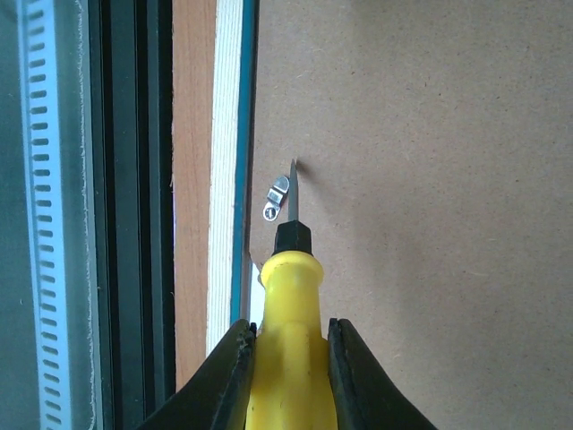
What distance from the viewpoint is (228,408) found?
61 mm

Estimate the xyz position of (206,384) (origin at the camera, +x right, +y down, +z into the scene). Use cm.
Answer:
(-1.4, 3.0, 6.1)

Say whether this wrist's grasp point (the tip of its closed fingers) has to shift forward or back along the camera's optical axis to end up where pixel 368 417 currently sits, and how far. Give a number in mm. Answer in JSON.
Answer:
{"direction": "back", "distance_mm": 42}

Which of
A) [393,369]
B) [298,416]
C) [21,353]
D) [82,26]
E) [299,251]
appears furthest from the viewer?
[21,353]

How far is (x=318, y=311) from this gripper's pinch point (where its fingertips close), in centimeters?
0.9

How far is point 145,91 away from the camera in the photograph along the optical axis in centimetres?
20.9

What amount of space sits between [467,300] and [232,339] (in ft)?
0.373

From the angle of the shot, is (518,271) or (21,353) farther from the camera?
(21,353)

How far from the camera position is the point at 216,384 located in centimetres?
6.1

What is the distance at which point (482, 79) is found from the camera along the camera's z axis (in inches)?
5.47

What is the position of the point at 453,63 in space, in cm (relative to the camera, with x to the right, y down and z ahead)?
(6.8, -6.1, 14.2)

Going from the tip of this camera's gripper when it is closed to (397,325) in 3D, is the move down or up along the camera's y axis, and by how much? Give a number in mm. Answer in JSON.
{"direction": "down", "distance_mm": 19}

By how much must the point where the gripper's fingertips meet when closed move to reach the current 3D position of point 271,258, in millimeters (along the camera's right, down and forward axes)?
(-6, -19, 13)

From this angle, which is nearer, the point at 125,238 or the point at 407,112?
the point at 407,112

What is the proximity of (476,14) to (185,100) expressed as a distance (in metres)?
0.147

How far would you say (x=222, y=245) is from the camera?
0.192 m

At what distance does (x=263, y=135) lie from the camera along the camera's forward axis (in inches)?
7.01

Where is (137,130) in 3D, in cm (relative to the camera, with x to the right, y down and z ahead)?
(-9.1, -5.1, 21.3)

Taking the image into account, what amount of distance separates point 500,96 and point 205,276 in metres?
0.169

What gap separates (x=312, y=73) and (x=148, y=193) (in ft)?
0.400

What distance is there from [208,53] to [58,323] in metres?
0.219

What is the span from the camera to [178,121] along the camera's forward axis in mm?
202

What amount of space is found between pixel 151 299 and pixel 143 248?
0.033m

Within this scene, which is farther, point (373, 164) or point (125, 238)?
point (125, 238)

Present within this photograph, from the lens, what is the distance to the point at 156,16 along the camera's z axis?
0.657 feet

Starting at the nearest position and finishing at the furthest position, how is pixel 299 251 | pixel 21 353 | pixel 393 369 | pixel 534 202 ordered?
pixel 299 251
pixel 534 202
pixel 393 369
pixel 21 353

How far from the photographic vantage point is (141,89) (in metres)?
0.210
